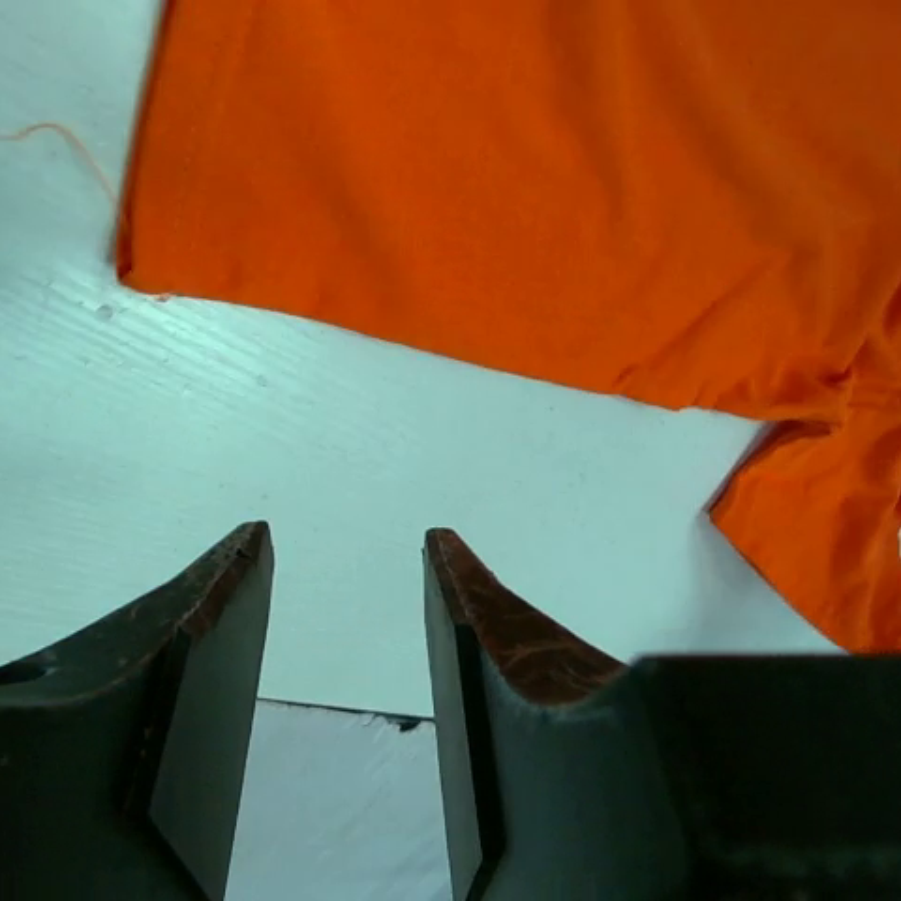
Operator: How far does the hand need to go straight ahead to be even with the orange cloth @ (714, 205)?
A: 37.8 cm B: 80.9 cm C: 173.3 cm D: 17.6 cm
Robot: D
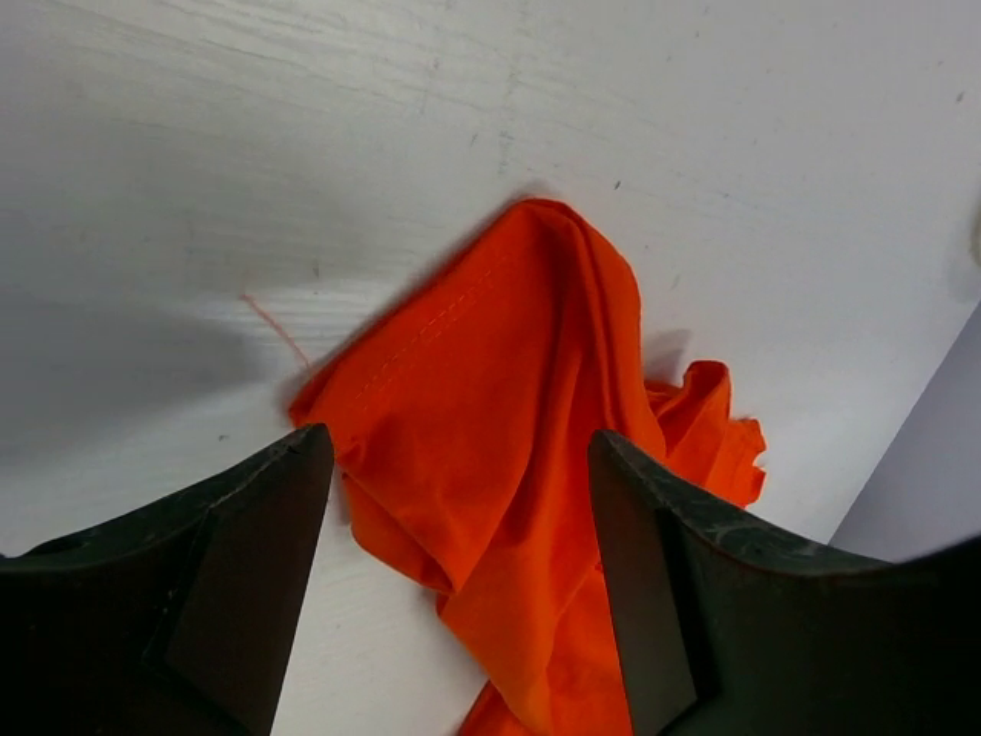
Operator: How far does the hand need to go straight ahead to be even with the cloth @ (462, 410)?
A: 3.2 cm B: 1.0 cm C: 5.8 cm D: 1.7 cm
Robot: A
